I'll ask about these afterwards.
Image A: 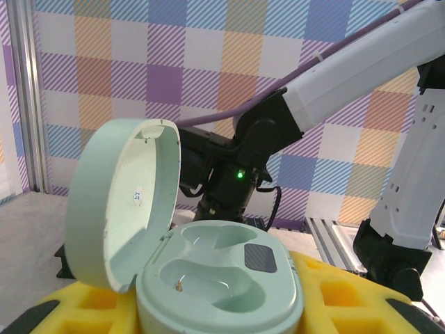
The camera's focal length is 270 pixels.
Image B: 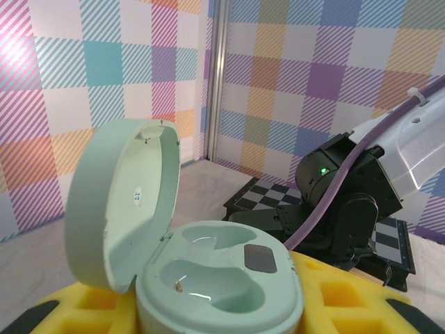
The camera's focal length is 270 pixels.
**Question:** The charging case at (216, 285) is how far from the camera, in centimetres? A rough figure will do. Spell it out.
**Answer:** Seven centimetres.

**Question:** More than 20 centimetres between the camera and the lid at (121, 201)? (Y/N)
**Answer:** N.

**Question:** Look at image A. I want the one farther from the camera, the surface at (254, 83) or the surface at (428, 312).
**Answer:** The surface at (254, 83).

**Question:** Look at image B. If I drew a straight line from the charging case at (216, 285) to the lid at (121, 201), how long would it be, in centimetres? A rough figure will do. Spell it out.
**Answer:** Three centimetres.

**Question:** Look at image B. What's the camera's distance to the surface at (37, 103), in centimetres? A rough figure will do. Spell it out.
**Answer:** Forty-nine centimetres.

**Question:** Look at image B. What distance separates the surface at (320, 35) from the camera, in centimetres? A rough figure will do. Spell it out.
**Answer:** Sixty-nine centimetres.

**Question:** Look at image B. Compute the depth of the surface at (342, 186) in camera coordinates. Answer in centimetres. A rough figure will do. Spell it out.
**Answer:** Twenty-two centimetres.

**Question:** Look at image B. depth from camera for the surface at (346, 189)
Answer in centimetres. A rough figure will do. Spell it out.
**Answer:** Twenty-two centimetres.

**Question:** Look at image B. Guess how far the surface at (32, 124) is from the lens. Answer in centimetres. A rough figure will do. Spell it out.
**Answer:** Fifty centimetres.

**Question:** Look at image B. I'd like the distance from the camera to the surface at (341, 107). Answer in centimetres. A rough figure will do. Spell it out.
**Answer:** Seventy-one centimetres.

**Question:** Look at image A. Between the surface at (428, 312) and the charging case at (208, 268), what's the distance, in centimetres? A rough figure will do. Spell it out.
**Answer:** Fifty-five centimetres.

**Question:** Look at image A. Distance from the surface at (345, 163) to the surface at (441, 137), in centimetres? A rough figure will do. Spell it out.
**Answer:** Thirty-eight centimetres.

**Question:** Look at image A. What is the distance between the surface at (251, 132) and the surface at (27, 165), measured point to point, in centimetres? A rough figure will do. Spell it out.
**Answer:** Seventy centimetres.

